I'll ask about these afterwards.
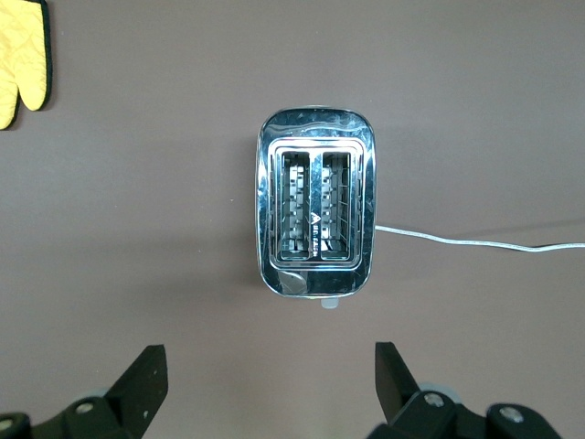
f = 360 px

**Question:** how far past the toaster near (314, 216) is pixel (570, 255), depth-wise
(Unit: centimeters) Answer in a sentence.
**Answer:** Pixel (570, 255) is more remote from the camera than the toaster near (314, 216) by 18.8 cm.

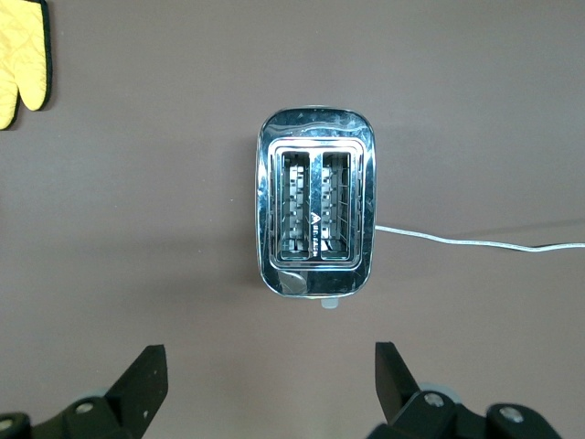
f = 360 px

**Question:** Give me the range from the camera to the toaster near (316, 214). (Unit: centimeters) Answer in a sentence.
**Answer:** The z-distance from the camera to the toaster near (316, 214) is 45.5 cm.

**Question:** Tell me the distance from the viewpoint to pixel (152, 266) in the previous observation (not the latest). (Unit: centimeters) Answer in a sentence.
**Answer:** The camera is separated from pixel (152, 266) in the previous observation (not the latest) by 64.5 cm.

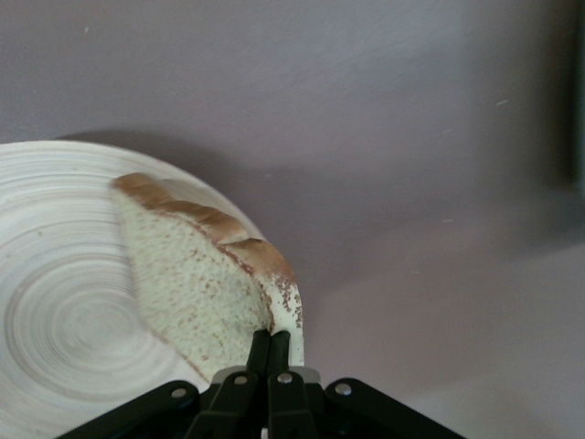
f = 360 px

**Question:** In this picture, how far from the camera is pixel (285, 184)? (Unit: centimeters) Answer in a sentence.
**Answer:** As far as I can tell, pixel (285, 184) is 28.1 cm from the camera.

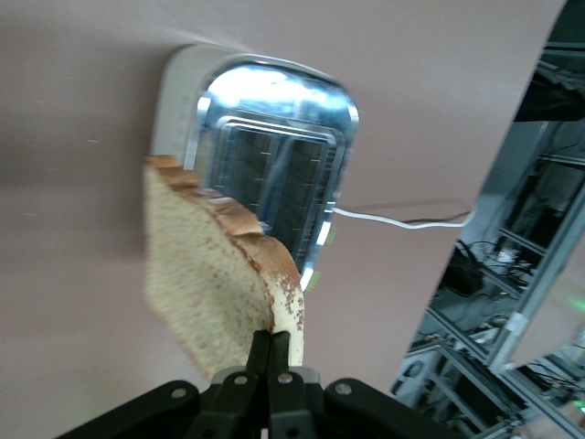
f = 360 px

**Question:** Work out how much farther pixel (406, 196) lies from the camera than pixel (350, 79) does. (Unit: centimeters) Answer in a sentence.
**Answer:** How much farther pixel (406, 196) is than pixel (350, 79) from the camera: 16.3 cm.

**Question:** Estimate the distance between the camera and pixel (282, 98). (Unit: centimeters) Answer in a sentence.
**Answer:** Looking through the camera, pixel (282, 98) is about 27.7 cm away.

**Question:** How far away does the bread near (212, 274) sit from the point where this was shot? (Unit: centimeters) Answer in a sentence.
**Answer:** The depth of the bread near (212, 274) is 17.9 cm.

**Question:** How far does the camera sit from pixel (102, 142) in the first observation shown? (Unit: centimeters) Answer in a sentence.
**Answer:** The camera sees pixel (102, 142) in the first observation shown at a depth of 61.9 cm.

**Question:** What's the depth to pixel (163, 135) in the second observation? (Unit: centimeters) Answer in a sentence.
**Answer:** The picture puts pixel (163, 135) in the second observation at a depth of 61.9 cm.

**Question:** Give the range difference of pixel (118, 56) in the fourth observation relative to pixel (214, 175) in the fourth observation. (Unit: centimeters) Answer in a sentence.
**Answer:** From the viewpoint, pixel (118, 56) in the fourth observation is farther than pixel (214, 175) in the fourth observation by approximately 8.2 cm.

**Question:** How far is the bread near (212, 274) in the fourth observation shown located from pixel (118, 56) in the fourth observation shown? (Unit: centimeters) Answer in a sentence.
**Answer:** The real-world distance between the bread near (212, 274) in the fourth observation shown and pixel (118, 56) in the fourth observation shown is approximately 30.9 cm.

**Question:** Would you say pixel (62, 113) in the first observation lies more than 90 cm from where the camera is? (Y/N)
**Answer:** N.

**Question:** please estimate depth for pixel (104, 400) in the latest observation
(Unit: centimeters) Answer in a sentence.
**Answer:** The picture puts pixel (104, 400) in the latest observation at a depth of 56.3 cm.

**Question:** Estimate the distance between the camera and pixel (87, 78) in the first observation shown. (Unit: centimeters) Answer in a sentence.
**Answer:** Pixel (87, 78) in the first observation shown has a depth from the camera of 60.7 cm.

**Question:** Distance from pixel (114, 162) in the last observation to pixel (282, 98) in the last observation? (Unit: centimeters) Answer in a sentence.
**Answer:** Measured point to point, pixel (282, 98) in the last observation and pixel (114, 162) in the last observation are 24.4 cm apart.

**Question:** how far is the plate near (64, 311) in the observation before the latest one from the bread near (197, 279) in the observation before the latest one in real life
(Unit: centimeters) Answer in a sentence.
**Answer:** The real-world distance between the bread near (197, 279) in the observation before the latest one and the plate near (64, 311) in the observation before the latest one is approximately 15.1 cm.

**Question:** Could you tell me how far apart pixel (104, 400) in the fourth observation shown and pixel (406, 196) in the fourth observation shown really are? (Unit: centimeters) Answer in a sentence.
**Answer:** In the real scene, pixel (104, 400) in the fourth observation shown and pixel (406, 196) in the fourth observation shown are separated by 62.3 cm, point to point.

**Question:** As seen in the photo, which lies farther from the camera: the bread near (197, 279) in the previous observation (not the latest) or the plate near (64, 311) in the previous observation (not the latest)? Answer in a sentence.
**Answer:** Between the bread near (197, 279) in the previous observation (not the latest) and the plate near (64, 311) in the previous observation (not the latest), the one lying at greater depth is the plate.

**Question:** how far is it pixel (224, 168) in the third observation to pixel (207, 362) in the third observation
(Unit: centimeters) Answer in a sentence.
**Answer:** In the real scene, pixel (224, 168) in the third observation and pixel (207, 362) in the third observation are separated by 13.9 cm, point to point.

